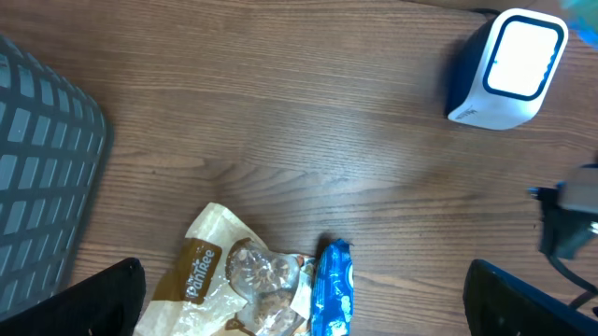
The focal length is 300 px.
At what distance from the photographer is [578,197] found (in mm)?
165

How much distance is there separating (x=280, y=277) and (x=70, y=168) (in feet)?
0.834

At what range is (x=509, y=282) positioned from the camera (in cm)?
7.3

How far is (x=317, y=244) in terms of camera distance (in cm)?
39.5

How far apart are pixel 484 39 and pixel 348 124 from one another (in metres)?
0.183

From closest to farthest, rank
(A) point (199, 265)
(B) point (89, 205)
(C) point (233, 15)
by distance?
(A) point (199, 265), (B) point (89, 205), (C) point (233, 15)

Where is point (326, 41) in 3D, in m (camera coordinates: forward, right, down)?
(0.411, 0.035, -0.173)

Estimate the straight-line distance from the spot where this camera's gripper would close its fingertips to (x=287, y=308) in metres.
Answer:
0.283

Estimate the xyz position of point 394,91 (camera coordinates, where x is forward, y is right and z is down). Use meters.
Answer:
(0.412, 0.128, -0.105)

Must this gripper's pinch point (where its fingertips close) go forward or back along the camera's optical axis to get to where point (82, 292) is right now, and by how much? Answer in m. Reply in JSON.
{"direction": "back", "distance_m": 0.025}

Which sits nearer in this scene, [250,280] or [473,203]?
[250,280]

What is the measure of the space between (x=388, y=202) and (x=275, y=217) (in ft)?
0.495

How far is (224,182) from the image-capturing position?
1.291 feet

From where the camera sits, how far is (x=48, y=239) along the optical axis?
303 mm

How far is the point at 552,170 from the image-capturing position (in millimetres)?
417

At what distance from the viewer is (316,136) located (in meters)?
0.403

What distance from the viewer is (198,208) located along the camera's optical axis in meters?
0.390

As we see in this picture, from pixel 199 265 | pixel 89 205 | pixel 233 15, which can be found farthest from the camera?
pixel 233 15

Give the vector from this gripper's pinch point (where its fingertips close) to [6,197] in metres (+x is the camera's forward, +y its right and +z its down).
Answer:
(0.137, -0.227, -0.012)

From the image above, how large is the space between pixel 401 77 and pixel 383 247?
232 mm

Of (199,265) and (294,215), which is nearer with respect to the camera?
(199,265)

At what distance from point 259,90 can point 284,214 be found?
0.167 meters

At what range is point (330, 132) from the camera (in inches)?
15.91

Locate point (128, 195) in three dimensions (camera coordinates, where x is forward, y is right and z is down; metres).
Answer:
(0.386, -0.221, 0.034)

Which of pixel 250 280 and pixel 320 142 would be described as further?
pixel 320 142

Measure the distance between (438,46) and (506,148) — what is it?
0.171 meters

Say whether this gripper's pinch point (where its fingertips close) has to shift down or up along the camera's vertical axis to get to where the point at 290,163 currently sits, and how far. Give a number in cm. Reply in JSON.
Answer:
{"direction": "up", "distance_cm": 4.0}
